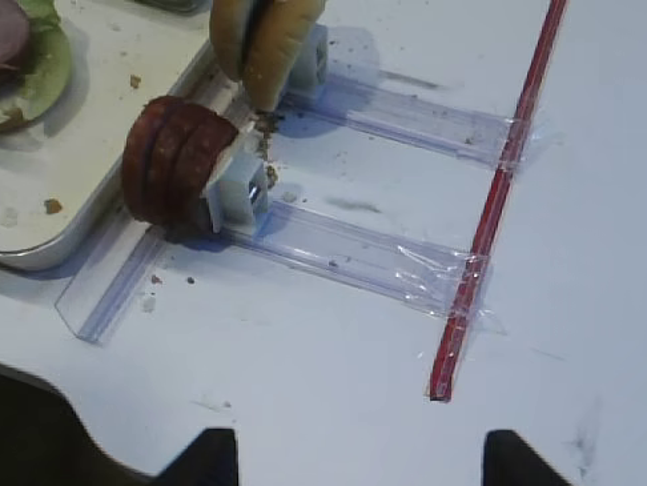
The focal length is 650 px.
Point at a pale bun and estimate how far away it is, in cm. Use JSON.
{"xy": [288, 20], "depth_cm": 32.6}
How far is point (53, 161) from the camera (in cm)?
36.8
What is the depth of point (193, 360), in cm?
31.3
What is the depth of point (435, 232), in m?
0.360
